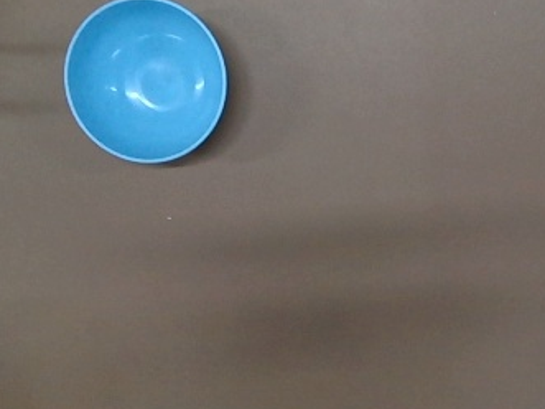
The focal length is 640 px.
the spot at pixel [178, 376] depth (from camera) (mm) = 632
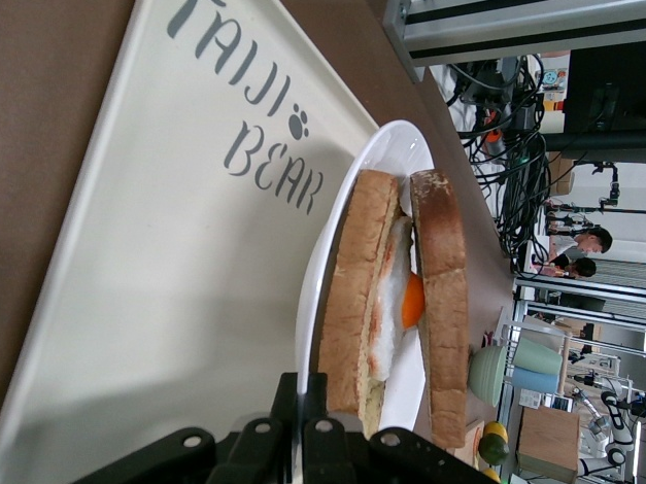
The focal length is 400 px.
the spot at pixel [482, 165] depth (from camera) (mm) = 675
